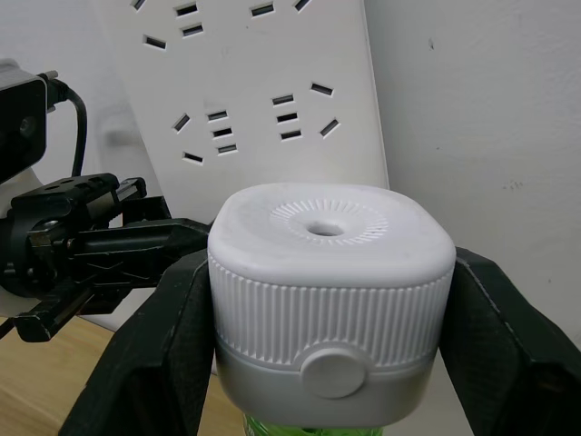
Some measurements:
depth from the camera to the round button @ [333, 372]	6.9 cm
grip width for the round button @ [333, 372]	1.3 cm
